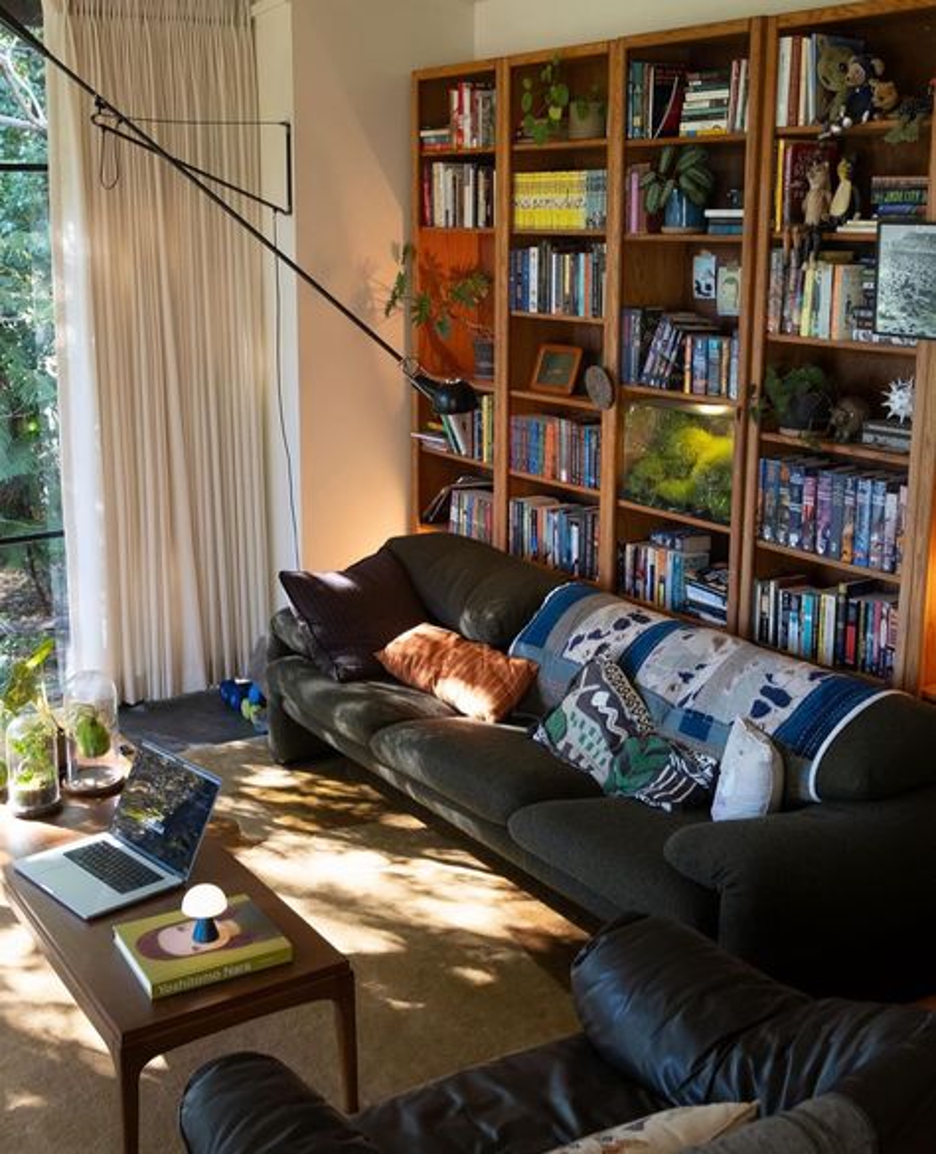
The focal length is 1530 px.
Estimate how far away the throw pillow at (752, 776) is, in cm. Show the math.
Endpoints: (747, 719), (728, 821)
Actual span ≈ 26.5 cm
Span in pixels = √((747 - 728)² + (821 - 719)²) = 104 px
Distance from the camera = focal length × actual span / span in pixels = 1530 × 26.5 / 104 = 389.9 cm
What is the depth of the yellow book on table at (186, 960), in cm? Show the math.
Endpoints: (128, 967), (279, 930)
Actual span ≈ 32.5 cm
Span in pixels = √((279 - 128)² + (967 - 930)²) = 155 px
Distance from the camera = focal length × actual span / span in pixels = 1530 × 32.5 / 155 = 320.8 cm
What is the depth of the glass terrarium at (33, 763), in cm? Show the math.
Endpoints: (30, 708), (35, 818)
Actual span ≈ 28.6 cm
Span in pixels = √((35 - 30)² + (818 - 708)²) = 110 px
Distance from the camera = focal length × actual span / span in pixels = 1530 × 28.6 / 110 = 397.8 cm
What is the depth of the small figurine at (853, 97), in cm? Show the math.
Endpoints: (864, 53), (840, 131)
Actual span ≈ 22.5 cm
Span in pixels = √((864 - 840)² + (131 - 53)²) = 82 px
Distance from the camera = focal length × actual span / span in pixels = 1530 × 22.5 / 82 = 419.8 cm
